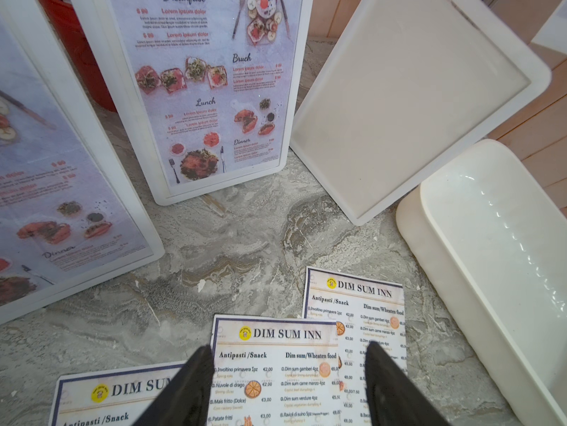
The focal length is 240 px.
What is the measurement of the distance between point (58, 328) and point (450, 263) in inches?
15.97

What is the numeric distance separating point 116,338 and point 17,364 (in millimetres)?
71

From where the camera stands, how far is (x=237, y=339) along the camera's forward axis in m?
0.245

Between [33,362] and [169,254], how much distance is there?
0.130 meters

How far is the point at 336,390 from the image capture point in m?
0.251

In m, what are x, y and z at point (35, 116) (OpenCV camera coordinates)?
(-0.124, -0.045, 0.123)

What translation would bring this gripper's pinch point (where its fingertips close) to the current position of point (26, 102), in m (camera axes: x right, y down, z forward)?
(-0.125, -0.102, 0.023)

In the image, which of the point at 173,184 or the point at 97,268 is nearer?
the point at 97,268

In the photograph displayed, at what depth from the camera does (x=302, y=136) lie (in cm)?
33.0

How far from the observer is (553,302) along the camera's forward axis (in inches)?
14.70

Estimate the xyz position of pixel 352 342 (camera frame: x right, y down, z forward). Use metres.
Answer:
(0.081, 0.142, 0.275)

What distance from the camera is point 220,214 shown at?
0.290 m

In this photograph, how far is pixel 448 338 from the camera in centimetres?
30.8

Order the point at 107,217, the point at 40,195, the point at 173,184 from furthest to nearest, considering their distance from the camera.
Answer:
the point at 173,184, the point at 107,217, the point at 40,195

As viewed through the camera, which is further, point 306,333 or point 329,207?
point 329,207

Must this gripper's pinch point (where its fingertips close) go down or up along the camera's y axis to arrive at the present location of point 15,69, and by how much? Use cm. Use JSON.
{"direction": "up", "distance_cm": 11.2}

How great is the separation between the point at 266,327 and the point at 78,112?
228 mm

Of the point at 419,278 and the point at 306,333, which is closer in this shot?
the point at 306,333

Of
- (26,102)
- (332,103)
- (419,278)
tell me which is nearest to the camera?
(26,102)

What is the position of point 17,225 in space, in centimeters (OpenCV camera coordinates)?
(-16.9, 0.7, 15.5)

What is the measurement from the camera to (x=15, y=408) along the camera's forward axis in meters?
0.191

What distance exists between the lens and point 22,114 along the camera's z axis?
120 millimetres

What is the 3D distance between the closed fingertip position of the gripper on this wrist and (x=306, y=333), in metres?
0.187

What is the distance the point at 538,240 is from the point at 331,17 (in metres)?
0.518

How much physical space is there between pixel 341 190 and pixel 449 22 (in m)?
0.183

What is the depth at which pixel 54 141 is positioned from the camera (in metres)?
0.134

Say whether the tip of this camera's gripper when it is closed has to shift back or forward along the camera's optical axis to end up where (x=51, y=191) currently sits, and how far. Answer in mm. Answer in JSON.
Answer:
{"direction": "forward", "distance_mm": 57}
